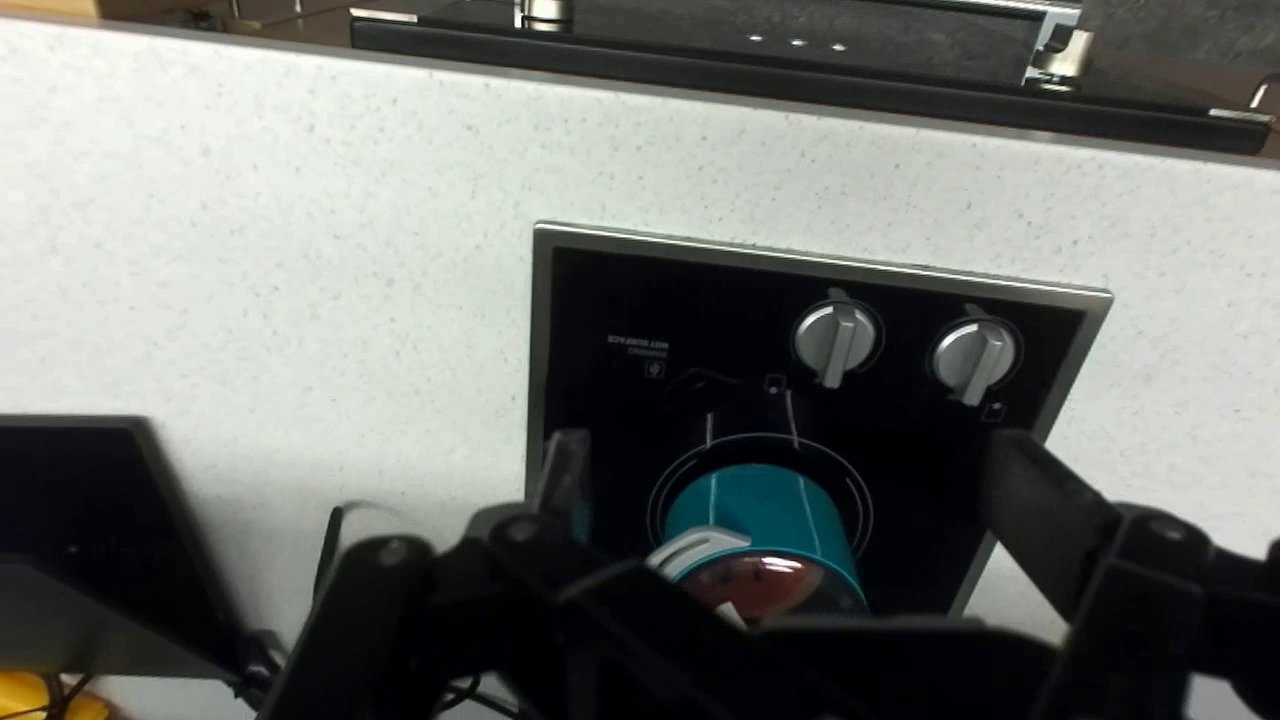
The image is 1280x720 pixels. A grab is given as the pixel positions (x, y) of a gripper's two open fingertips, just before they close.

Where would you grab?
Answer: [[948, 314], [996, 393]]

